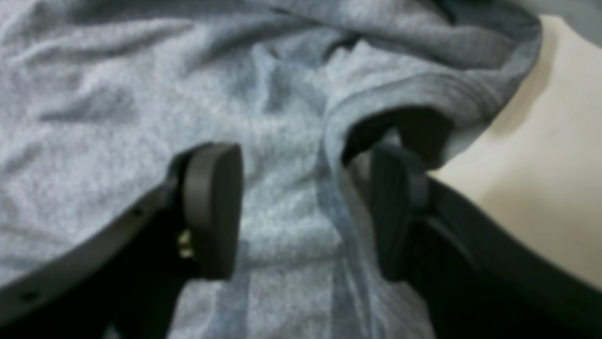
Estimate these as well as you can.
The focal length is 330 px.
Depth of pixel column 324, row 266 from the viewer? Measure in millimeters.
roughly 163 millimeters

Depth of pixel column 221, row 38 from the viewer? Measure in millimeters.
roughly 177 millimeters

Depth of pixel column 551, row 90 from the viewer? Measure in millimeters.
roughly 188 millimeters

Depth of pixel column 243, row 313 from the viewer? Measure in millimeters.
roughly 158 millimeters

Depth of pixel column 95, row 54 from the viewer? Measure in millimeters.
roughly 180 millimeters

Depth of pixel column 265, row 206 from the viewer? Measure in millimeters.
roughly 165 millimeters

